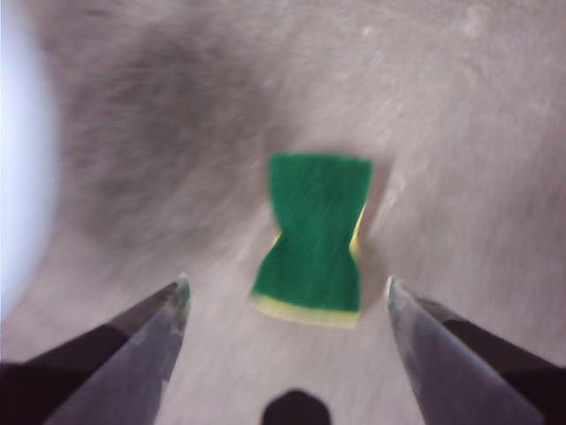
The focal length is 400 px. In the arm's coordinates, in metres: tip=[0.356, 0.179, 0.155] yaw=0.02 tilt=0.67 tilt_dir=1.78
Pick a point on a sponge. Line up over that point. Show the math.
Sponge: at (307, 282)
Going straight down, the gripper lands at: (315, 306)
Error right in the picture ~ -0.005 m
Error up in the picture ~ 0.014 m
Picture right, in the arm's axes = (cos(yaw), sin(yaw)) = (cos(0.02), sin(0.02)) = (1.000, 0.020)
Picture up, in the arm's axes = (-sin(yaw), cos(yaw)) = (-0.020, 1.000)
Move = error right * picture right + error up * picture up = -0.005 * (1.000, 0.020) + 0.014 * (-0.020, 1.000) = (-0.005, 0.014) m
Target = tip + move = (0.356, 0.179) + (-0.005, 0.014) = (0.351, 0.193) m
Distance to move = sqrt((-0.005)**2 + 0.014**2) = 0.015 m
Lined up to begin with (within 0.02 m)? 0.015 < 0.02, so yes
